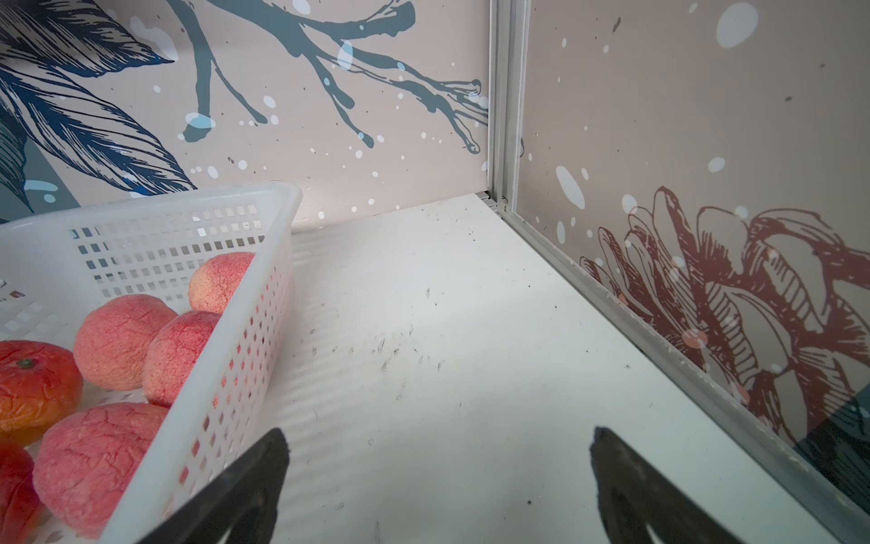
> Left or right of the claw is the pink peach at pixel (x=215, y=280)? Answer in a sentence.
With the gripper as reference, the pink peach at pixel (x=215, y=280) sits to the left.
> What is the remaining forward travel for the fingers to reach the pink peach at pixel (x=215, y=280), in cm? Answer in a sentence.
The approach-axis offset between the TCP and the pink peach at pixel (x=215, y=280) is 15.5 cm.
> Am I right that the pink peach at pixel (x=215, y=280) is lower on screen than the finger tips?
No.
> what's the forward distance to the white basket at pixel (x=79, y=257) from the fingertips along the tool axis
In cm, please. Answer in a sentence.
The fingertips would come level with the white basket at pixel (x=79, y=257) after a forward move of 19.4 cm.
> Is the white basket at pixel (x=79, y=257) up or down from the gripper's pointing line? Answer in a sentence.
For pointing at the white basket at pixel (x=79, y=257), the required vertical shift in the end effector's frame is down.
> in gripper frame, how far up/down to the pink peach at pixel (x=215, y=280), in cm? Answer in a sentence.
For the arm to point straight at the pink peach at pixel (x=215, y=280), its up/down shift in the gripper's own frame is 3.1 cm down.
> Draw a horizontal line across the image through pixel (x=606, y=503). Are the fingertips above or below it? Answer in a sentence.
The fingertips appear above pixel (x=606, y=503) in the image.
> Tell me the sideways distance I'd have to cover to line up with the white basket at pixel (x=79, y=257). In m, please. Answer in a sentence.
The TCP must translate sideways to align with the white basket at pixel (x=79, y=257), by 0.336 m to the left.
